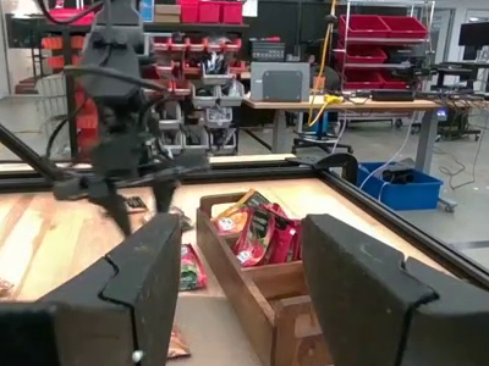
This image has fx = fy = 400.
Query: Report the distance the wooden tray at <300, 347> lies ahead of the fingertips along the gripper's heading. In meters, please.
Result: 0.15 m
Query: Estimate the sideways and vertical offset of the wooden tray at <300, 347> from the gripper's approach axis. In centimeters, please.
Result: Right by 7 cm; down by 21 cm
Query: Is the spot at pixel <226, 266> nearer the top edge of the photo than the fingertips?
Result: No
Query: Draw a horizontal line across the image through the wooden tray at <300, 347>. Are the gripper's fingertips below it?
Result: No
